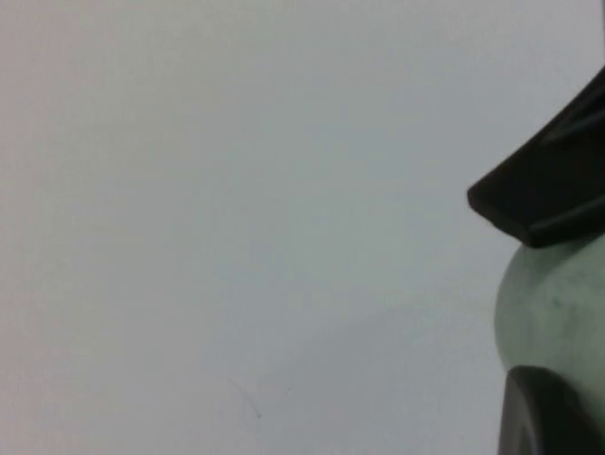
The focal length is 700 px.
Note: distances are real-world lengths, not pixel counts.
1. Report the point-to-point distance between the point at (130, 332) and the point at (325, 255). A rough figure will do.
6 inches
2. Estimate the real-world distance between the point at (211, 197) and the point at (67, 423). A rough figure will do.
7 inches
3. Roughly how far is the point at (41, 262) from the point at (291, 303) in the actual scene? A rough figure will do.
7 inches
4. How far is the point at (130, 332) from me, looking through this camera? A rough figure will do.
19 inches
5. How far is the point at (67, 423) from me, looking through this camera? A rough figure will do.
19 inches
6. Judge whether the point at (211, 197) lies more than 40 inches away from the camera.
Nope
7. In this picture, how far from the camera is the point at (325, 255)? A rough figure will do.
19 inches
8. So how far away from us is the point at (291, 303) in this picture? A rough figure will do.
20 inches
